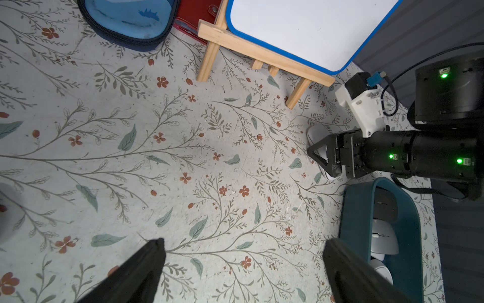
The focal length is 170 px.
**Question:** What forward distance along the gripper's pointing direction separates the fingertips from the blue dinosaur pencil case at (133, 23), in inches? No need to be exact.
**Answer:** Roughly 8 inches.

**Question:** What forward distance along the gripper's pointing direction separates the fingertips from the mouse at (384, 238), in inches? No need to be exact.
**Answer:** Roughly 6 inches.

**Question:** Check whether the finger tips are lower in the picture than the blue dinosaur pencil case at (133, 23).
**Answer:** Yes.

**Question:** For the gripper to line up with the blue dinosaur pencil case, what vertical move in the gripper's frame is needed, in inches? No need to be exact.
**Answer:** 5 inches up.

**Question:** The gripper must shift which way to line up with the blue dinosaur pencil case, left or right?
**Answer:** Left.

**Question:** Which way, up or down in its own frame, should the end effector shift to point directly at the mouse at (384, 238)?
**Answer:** Down.

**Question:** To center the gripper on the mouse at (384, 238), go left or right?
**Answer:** Right.

